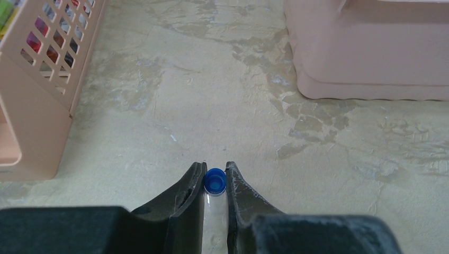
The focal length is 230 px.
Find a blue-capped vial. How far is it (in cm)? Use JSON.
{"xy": [215, 175], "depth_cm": 12.5}
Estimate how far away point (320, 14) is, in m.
0.167
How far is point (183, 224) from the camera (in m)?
0.065
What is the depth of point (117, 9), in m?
0.319
